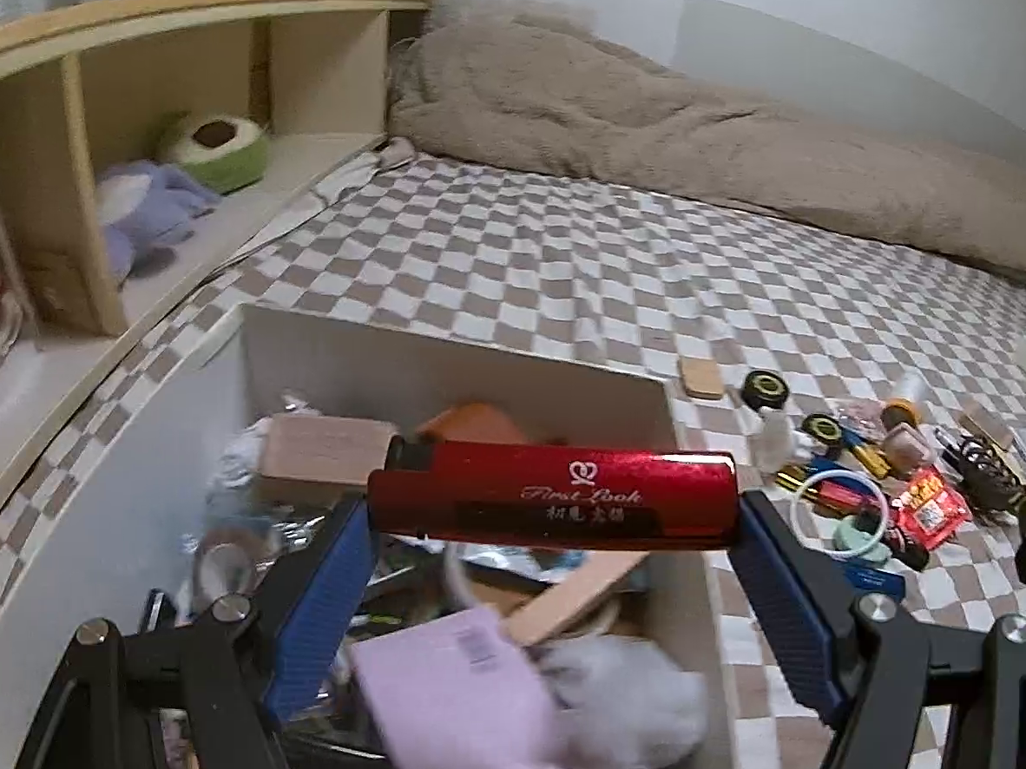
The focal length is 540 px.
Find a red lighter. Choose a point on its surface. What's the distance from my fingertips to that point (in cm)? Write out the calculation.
Where the fingertips would meet: at (547, 499), depth ≈ 13.1 cm
Red lighter: at (555, 497), depth ≈ 10.8 cm
Ahead = object depth − fingertip depth = 10.8 − 13.1 = -2.3 cm
Right of the fingertips ≈ 0.2 cm
Down from the fingertips ≈ -0.6 cm
Straight-line distance = √(ahead² + right² + down²) = √((-2.3)² + 0.2² + (-0.6)²) = 2.4 cm
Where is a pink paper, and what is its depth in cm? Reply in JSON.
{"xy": [468, 710], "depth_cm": 16.4}
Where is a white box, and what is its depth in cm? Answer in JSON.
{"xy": [459, 350], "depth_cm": 29.5}
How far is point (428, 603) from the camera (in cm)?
22.7
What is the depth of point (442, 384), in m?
0.306
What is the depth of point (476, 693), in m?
0.171
